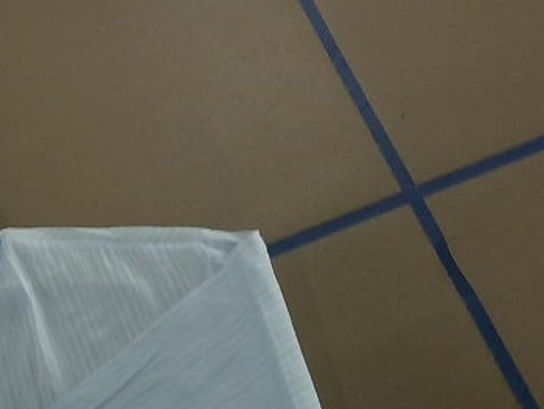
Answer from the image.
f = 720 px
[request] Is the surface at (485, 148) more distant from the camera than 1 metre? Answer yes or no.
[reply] No.
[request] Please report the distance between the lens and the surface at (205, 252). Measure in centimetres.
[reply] 48.7 centimetres.
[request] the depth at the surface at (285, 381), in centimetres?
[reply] 44.8 centimetres.
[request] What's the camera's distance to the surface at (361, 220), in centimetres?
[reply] 49.7 centimetres.
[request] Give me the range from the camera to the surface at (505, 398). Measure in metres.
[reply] 0.445 metres.
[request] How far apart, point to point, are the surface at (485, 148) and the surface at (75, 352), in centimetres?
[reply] 31.1 centimetres.
